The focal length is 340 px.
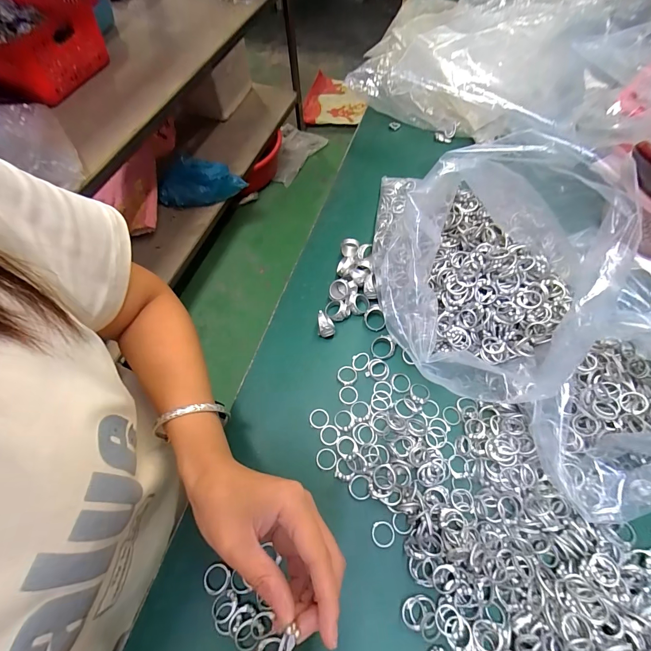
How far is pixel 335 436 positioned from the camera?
34.8 cm

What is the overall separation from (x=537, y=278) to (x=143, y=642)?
0.47m

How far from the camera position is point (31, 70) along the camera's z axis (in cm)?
81.3

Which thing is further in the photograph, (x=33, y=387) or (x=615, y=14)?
(x=615, y=14)

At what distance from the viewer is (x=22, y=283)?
17.7cm

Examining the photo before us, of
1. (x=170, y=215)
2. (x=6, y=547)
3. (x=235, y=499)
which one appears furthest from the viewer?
(x=170, y=215)

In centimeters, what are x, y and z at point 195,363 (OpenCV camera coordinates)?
(-12.2, 3.6, 31.9)

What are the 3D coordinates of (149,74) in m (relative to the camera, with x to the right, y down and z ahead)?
(-0.439, -0.625, 0.849)

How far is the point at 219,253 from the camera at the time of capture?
138.5 cm

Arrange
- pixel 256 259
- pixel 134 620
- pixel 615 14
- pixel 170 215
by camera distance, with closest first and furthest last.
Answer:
pixel 134 620 < pixel 615 14 < pixel 170 215 < pixel 256 259

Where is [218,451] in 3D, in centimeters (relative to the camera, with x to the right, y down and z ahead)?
(-8.2, 9.7, 26.2)

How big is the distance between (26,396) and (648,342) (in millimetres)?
517

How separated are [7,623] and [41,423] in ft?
0.28

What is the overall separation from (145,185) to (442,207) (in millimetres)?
1054

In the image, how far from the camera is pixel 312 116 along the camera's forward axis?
1.59 meters

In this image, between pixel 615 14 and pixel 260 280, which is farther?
pixel 260 280

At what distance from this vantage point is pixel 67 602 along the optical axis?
174mm

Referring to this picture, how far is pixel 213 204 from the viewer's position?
1.16 meters

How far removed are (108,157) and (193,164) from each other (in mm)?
339

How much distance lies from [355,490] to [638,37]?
736mm

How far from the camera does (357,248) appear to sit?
440 millimetres

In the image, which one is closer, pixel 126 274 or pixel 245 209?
pixel 126 274

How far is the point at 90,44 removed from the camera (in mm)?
899
